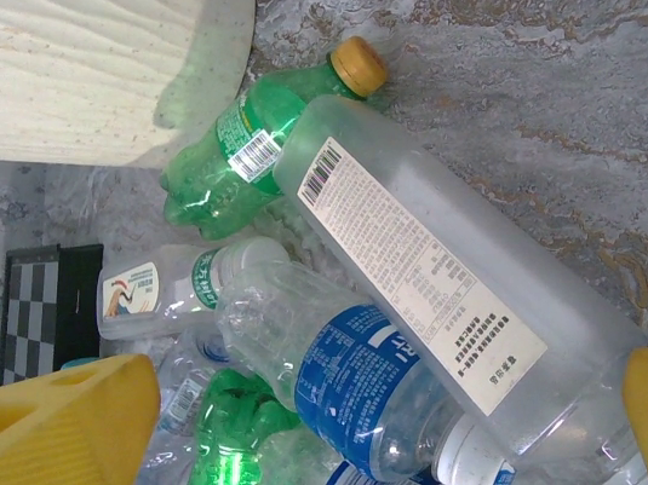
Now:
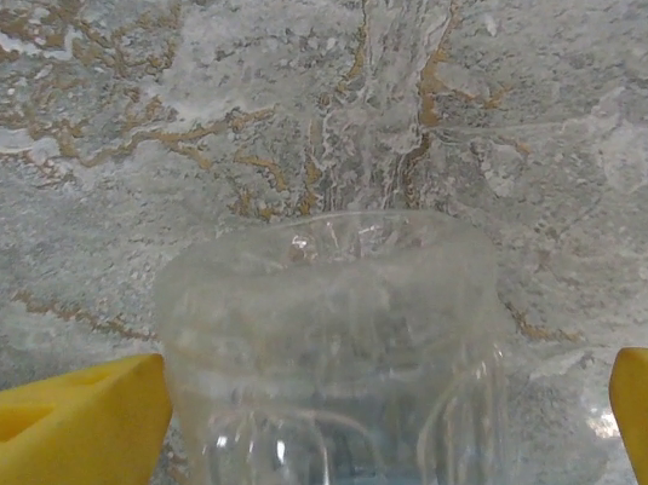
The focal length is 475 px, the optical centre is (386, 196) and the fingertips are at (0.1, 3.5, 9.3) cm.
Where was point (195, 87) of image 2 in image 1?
out of view
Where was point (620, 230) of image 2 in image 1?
out of view
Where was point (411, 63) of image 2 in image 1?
out of view
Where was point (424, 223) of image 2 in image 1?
out of view
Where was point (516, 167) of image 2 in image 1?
out of view
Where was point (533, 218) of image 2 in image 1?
out of view
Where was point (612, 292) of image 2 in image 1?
out of view
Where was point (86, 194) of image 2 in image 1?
[576, 60]
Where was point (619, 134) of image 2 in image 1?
out of view
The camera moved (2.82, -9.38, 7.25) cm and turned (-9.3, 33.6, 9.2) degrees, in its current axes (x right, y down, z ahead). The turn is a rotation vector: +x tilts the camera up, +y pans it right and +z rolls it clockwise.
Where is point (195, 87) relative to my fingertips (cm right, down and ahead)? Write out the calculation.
In image 1: out of view, so can't triangulate
Estimated depth: about 11.9 cm
Right of the camera = (x - centre x) * depth / focal length = (195 - 386) * 11.9 / 475 = -4.8 cm
Down from the camera = (y - centre y) * depth / focal length = (87 - 196) * 11.9 / 475 = -2.7 cm
Offset = (right, down, depth) - fingertips = (-4.8, -2.7, 11.9) - (0.1, 3.5, 9.3) = (-4.9, -6.2, 2.6) cm
Would closing now pinch that exact spot? no
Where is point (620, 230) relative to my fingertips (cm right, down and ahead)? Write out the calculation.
In image 1: out of view, so can't triangulate
Estimated depth: about 11.4 cm
Right of the camera = (x - centre x) * depth / focal length = (620 - 386) * 11.4 / 475 = 5.6 cm
Down from the camera = (y - centre y) * depth / focal length = (230 - 196) * 11.4 / 475 = 0.8 cm
Offset = (right, down, depth) - fingertips = (5.6, 0.8, 11.4) - (0.1, 3.5, 9.3) = (5.5, -2.7, 2.1) cm
Would closing now pinch that exact spot? no
